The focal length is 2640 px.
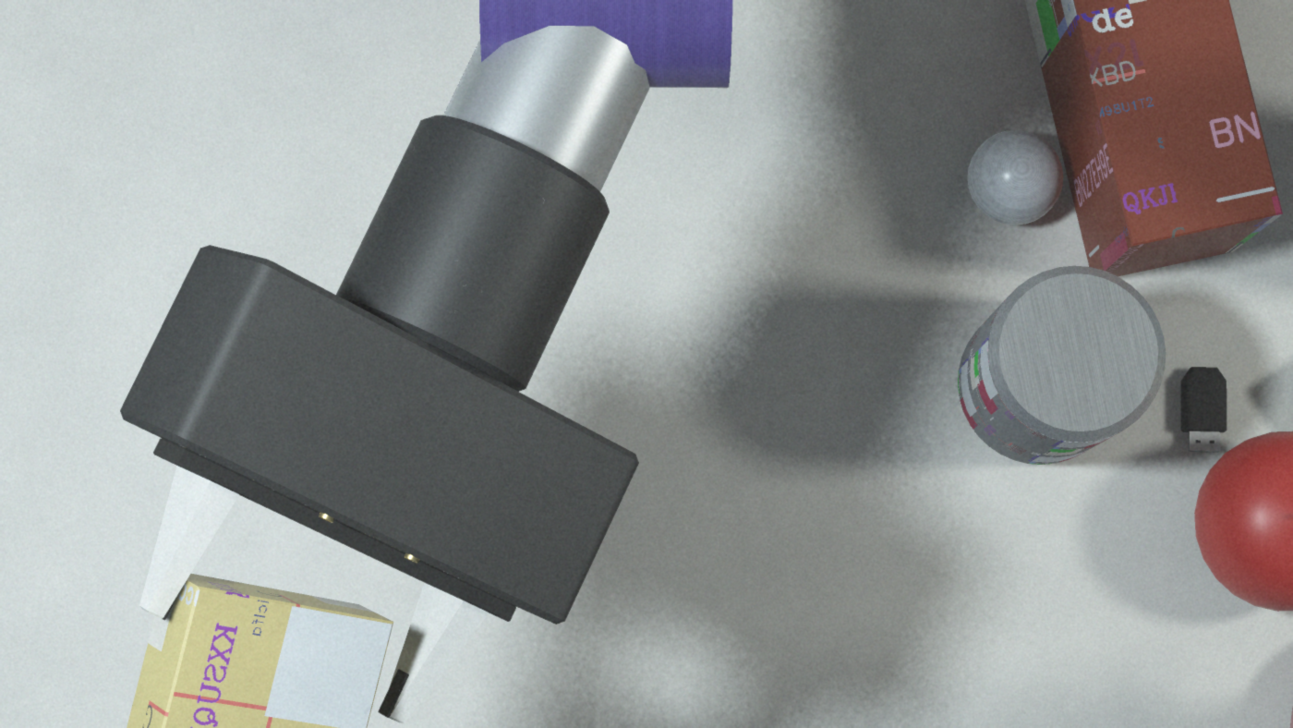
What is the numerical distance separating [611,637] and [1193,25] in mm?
370

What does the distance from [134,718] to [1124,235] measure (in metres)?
0.488

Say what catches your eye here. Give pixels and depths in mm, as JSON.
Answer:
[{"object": "can", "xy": [1061, 366], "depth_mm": 1093}, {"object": "ball", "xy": [1015, 177], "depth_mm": 1172}]

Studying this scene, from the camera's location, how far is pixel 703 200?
1.213 metres

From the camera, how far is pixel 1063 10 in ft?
3.771

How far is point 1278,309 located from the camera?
1209 millimetres

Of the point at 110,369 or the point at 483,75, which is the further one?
the point at 110,369

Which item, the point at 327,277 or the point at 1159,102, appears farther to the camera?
the point at 327,277

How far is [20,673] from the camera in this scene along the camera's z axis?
118.3 centimetres

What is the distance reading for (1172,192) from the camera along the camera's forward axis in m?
1.118

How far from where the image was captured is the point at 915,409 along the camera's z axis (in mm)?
1201

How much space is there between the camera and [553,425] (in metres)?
0.874

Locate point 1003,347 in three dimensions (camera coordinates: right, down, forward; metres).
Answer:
(0.148, -0.007, 1.094)

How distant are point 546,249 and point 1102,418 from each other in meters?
0.326

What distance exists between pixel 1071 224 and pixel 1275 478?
0.521 feet

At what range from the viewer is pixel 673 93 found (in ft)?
4.001

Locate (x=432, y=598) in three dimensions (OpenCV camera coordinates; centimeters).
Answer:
(-7.3, 8.0, 89.8)

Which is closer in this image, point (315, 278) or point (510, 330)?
point (510, 330)
